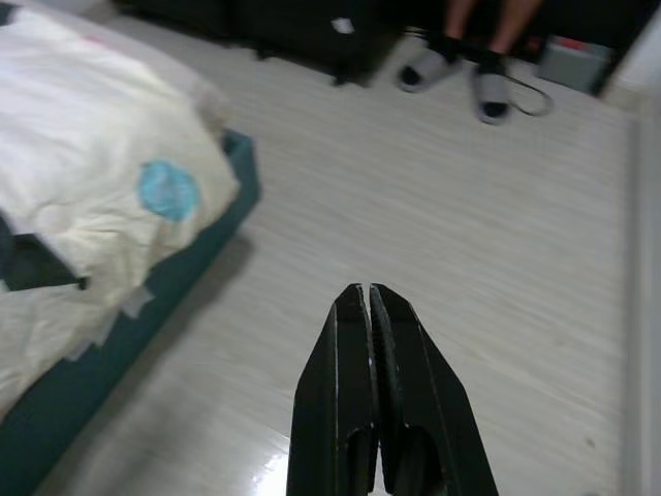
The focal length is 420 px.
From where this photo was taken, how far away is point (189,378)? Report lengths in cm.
81.5cm
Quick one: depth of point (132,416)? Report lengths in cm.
78.4cm
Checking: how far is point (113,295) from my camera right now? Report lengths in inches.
21.1in
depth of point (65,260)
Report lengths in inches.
18.8in
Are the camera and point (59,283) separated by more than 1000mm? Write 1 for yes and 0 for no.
0
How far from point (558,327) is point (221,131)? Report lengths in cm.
79.6cm
